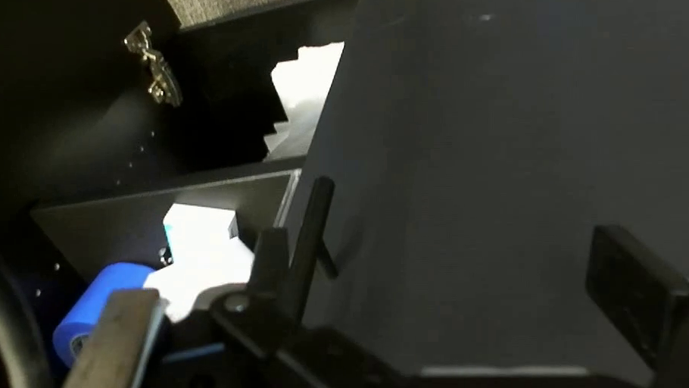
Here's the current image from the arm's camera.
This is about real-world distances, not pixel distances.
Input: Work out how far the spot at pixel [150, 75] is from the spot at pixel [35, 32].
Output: ~17.4 centimetres.
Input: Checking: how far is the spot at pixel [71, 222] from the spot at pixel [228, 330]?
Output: ~46.9 centimetres.
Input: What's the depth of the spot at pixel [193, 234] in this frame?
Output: ~47.1 centimetres.
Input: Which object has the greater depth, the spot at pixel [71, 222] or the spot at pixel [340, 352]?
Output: The spot at pixel [71, 222].
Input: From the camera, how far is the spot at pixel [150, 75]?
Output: ~73.1 centimetres.
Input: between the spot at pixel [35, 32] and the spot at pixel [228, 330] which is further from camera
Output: The spot at pixel [35, 32].
